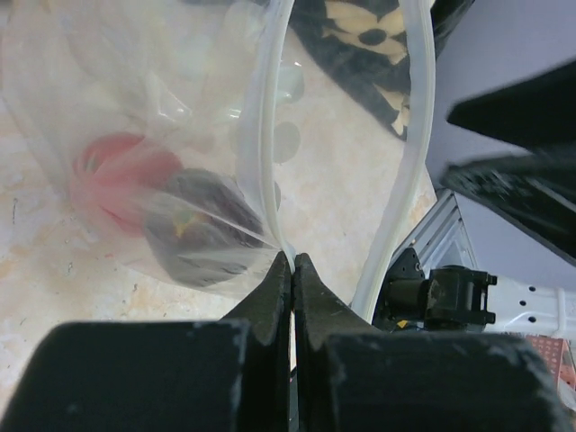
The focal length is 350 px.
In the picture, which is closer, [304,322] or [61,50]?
[304,322]

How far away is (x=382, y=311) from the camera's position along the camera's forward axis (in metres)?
0.520

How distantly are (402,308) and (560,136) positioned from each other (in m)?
0.356

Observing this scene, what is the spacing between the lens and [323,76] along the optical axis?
0.499 m

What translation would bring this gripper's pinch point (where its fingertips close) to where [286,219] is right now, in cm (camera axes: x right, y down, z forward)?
(-0.8, -1.6, 27.9)

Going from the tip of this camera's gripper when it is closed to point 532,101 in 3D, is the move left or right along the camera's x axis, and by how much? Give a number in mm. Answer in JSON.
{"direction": "right", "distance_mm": 125}

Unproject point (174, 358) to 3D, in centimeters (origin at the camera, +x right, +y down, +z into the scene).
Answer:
(-1.1, 1.3, 3.2)

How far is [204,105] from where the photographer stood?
0.374 meters

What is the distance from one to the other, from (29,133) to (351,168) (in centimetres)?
38.5

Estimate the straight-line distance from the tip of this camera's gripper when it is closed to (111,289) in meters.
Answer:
0.213

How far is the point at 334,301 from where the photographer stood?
93 mm

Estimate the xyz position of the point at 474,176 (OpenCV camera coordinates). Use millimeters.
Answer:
(84, -18, 161)

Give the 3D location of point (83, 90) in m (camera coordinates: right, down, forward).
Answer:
(-0.179, -0.108, 0.298)

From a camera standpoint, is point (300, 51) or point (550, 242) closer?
point (550, 242)

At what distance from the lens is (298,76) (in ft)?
1.524

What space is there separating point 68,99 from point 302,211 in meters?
0.270

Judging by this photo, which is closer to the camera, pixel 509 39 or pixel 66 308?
pixel 66 308

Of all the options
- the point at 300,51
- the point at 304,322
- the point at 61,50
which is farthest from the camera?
the point at 300,51

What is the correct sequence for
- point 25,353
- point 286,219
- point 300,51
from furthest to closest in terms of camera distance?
1. point 300,51
2. point 286,219
3. point 25,353

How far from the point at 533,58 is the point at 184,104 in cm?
54.5

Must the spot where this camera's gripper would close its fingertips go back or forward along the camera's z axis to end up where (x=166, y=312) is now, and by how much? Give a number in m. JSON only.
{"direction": "forward", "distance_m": 0.171}

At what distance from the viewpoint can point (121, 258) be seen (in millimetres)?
299

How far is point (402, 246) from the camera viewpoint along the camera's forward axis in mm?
592

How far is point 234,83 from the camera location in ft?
1.332

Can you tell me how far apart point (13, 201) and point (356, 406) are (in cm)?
30.8

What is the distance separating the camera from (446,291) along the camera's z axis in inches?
17.44

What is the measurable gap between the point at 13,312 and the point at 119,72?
0.216 m
